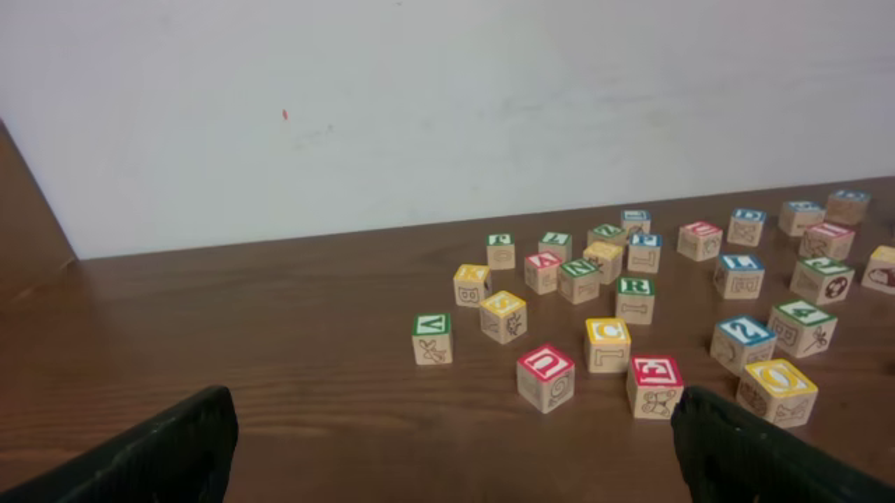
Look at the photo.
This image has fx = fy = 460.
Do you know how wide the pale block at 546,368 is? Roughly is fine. 44 mm.
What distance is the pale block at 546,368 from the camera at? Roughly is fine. 317 mm.
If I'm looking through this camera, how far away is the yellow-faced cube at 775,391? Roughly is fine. 277 mm.
